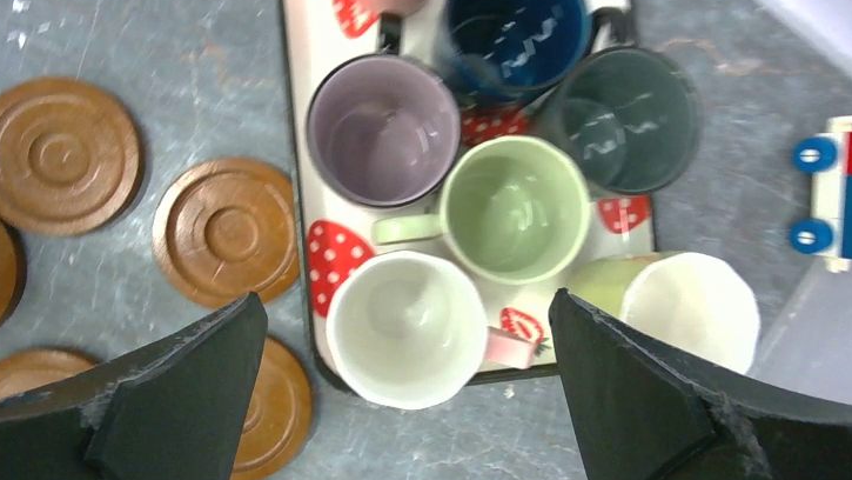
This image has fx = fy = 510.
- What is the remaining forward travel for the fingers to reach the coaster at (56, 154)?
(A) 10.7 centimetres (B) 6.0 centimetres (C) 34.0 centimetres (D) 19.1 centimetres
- D
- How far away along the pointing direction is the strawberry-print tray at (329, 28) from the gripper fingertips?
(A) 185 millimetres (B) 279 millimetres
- B
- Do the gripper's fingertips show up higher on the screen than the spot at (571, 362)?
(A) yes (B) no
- A
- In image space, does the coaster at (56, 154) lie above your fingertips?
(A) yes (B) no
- A
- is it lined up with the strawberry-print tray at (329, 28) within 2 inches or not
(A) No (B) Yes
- A
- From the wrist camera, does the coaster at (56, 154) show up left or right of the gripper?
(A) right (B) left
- B
